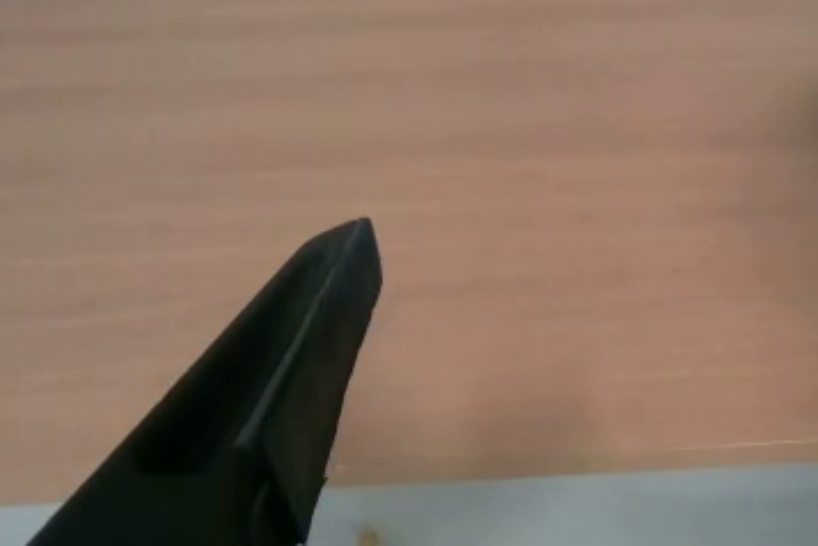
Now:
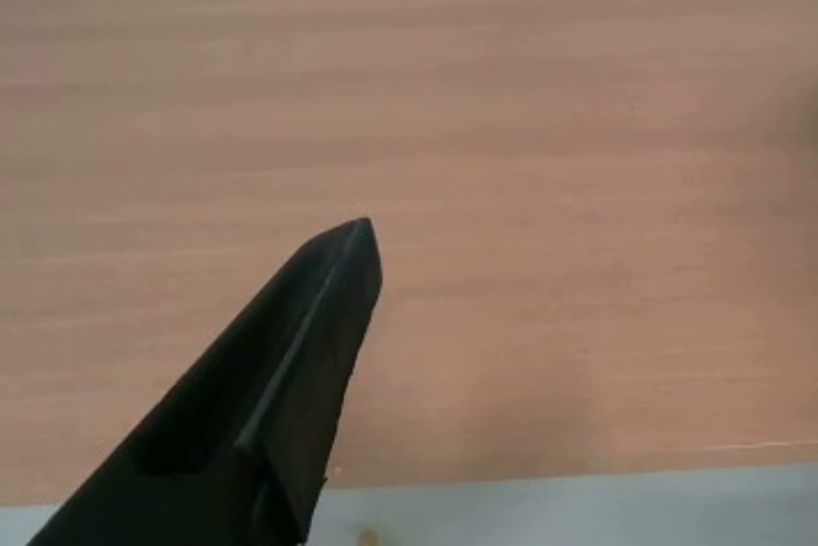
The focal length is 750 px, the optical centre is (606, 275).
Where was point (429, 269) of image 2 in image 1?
[430, 270]
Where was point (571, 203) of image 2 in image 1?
[571, 204]
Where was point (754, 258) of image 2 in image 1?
[754, 258]
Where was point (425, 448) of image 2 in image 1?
[425, 447]
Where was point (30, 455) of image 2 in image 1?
[33, 454]
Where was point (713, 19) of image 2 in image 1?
[713, 21]
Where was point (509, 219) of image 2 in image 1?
[510, 219]
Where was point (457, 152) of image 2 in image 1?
[457, 153]
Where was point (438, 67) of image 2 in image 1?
[439, 69]
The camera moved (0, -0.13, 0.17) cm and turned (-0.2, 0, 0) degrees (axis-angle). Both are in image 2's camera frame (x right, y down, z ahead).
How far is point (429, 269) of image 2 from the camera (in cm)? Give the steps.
Match in image 1: (430, 270)
Lens distortion: small
Corrected for the turn = (430, 270) rotated by (0.2, 0, 0) degrees = (430, 267)
Parallax in y = 267 - 269 = -2 px, too small to triangulate
Depth ≈ 40.9 cm
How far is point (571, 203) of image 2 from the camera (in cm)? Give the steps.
Match in image 1: (571, 204)
Lens distortion: small
Corrected for the turn = (571, 204) rotated by (0.2, 0, 0) degrees = (571, 201)
Parallax in y = 201 - 203 = -2 px, too small to triangulate
Depth ≈ 44.9 cm
